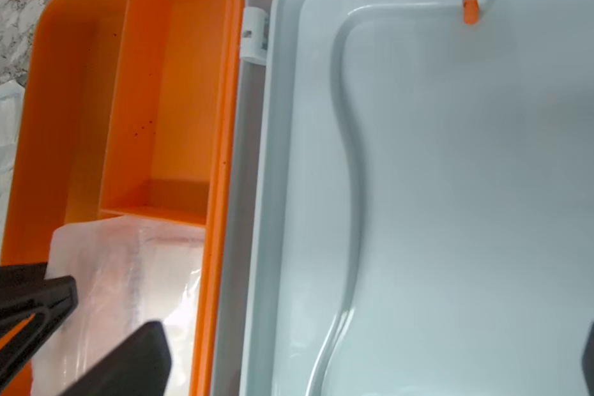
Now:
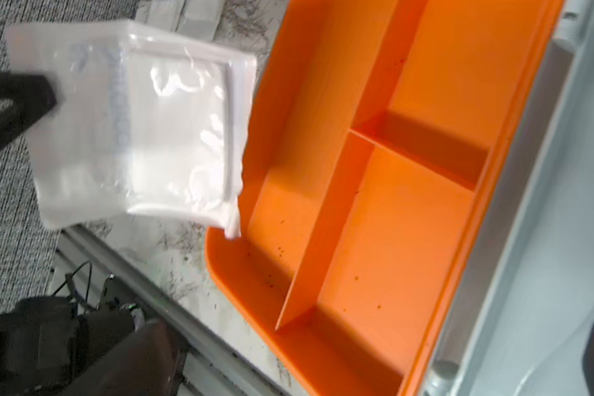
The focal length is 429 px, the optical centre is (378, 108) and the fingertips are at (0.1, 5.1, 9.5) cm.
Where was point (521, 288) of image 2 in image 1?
[282, 308]
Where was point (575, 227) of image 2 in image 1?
[311, 232]
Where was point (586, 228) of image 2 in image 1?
[321, 229]
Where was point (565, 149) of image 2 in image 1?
[287, 159]
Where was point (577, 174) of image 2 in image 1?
[302, 178]
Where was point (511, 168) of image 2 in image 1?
[237, 191]
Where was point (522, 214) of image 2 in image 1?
[258, 234]
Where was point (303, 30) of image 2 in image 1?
[54, 125]
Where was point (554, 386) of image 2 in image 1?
[341, 381]
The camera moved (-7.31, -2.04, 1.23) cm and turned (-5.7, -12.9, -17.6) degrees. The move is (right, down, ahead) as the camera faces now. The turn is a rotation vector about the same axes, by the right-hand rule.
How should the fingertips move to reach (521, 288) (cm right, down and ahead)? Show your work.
Match in image 1: (282, 308)
Lens distortion: small
Corrected for the turn = (282, 308) rotated by (5.7, 12.9, 17.6) degrees = (335, 231)
Parallax in x = 335 - 521 = -186 px
Pixels from centre = 335 - 378 = -43 px
Depth = (focal length × move right - pixels from centre × move ahead) / parallax = (429 × (-7.31) - (-43) × 1.23) / (-186) = (-3135.99 - (-52.89)) / (-186) = -3083.1 / (-186) = 16.6 cm
Right of the camera ≈ 5.6 cm
Down from the camera ≈ 6.5 cm
Offset = (right, down, depth) - fingertips = (5.6, 6.5, 16.6) - (0.1, 5.1, 9.5) = (5.5, 1.4, 7.1) cm
Would closing now pinch that exact spot? no
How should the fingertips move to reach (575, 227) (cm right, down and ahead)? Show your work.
Match in image 1: (311, 232)
Lens distortion: small
Corrected for the turn = (311, 232) rotated by (5.7, 12.9, 17.6) degrees = (381, 175)
Parallax in x = 381 - 575 = -194 px
Pixels from centre = 381 - 378 = 3 px
Depth = (focal length × move right - pixels from centre × move ahead) / parallax = (429 × (-7.31) - 3 × 1.23) / (-194) = (-3135.99 - 3.69) / (-194) = -3139.68 / (-194) = 16.2 cm
Right of the camera ≈ 7.5 cm
Down from the camera ≈ 4.2 cm
Offset = (right, down, depth) - fingertips = (7.5, 4.2, 16.2) - (0.1, 5.1, 9.5) = (7.4, -0.9, 6.7) cm
Would closing now pinch that exact spot? no
